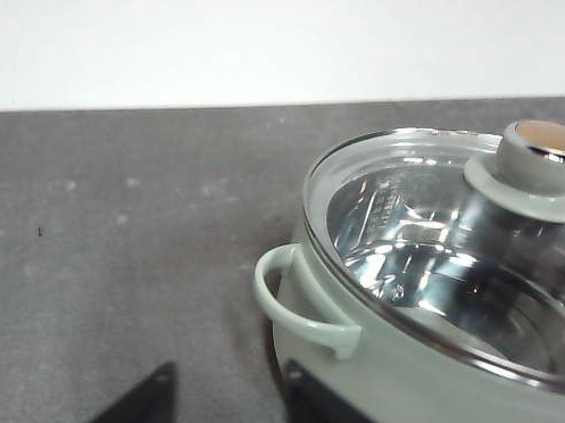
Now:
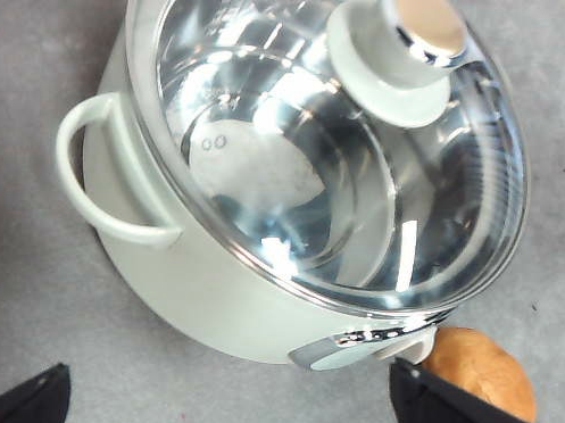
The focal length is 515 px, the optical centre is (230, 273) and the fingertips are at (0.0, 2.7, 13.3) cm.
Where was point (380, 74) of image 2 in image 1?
[528, 190]
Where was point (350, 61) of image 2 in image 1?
[499, 190]
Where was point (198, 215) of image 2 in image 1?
[378, 309]
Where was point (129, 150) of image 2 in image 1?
[310, 277]
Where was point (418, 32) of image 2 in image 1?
[550, 146]
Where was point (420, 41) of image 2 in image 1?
[554, 150]
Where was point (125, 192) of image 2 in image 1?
[308, 315]
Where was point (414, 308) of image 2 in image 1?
out of view
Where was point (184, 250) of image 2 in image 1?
[368, 353]
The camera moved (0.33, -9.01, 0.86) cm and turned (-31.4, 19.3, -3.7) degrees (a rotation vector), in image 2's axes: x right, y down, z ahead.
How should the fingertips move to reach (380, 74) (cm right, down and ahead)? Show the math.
In image 1: (528, 190)
Lens distortion: small
Without the rotation = (528, 190) rotated by (31.4, -19.3, 3.7) degrees = (384, -109)
Disparity in y = -109 - 74 = -183 px
Pixels from centre = -109 - 273 = -382 px
Depth = (focal length * move down - pixels from centre * move ahead) / disparity = (515 * (-9.01) - (-382) * 0.86) / (-183) = (-4640.15 - (-328.52)) / (-183) = -4311.63 / (-183) = 23.6 cm
Right of the camera = (x - centre x) * depth / focal length = (380 - 230) * 23.6 / 515 = 6.9 cm
Down from the camera = (y - centre y) * depth / focal length = (74 - 273) * 23.6 / 515 = -9.1 cm
Offset = (right, down, depth) - fingertips = (6.9, -9.1, 23.6) - (0.0, 2.7, 13.3) = (6.9, -11.8, 10.3) cm
Between the fingers? no
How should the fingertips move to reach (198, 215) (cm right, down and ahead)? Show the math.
In image 1: (378, 309)
Lens distortion: small
Without the rotation = (378, 309) rotated by (31.4, -19.3, 3.7) degrees = (210, 13)
Disparity in y = 13 - 215 = -202 px
Pixels from centre = 13 - 273 = -260 px
Depth = (focal length * move down - pixels from centre * move ahead) / disparity = (515 * (-9.01) - (-260) * 0.86) / (-202) = (-4640.15 - (-223.6)) / (-202) = -4416.55 / (-202) = 21.9 cm
Right of the camera = (x - centre x) * depth / focal length = (198 - 230) * 21.9 / 515 = -1.4 cm
Down from the camera = (y - centre y) * depth / focal length = (215 - 273) * 21.9 / 515 = -2.5 cm
Offset = (right, down, depth) - fingertips = (-1.4, -2.5, 21.9) - (0.0, 2.7, 13.3) = (-1.4, -5.2, 8.6) cm
Between the fingers? no
